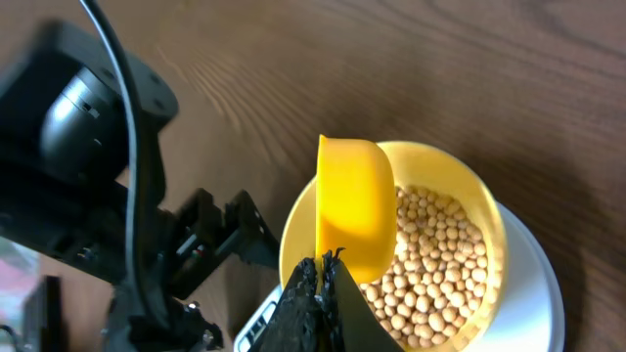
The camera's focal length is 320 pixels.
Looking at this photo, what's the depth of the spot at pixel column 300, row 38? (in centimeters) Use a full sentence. From the lens, the spot at pixel column 300, row 38 is about 41.9 centimeters away.
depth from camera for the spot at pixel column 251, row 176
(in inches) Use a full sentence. Looking through the camera, the spot at pixel column 251, row 176 is about 14.2 inches away.
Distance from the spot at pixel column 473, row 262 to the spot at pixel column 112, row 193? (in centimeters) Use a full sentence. Between the spot at pixel column 112, row 193 and the spot at pixel column 473, row 262, the distance is 21.3 centimeters.
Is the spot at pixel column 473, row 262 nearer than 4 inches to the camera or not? No.
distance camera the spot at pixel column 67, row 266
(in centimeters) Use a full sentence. The spot at pixel column 67, row 266 sits 51.6 centimeters from the camera.
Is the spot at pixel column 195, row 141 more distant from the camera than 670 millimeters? No.
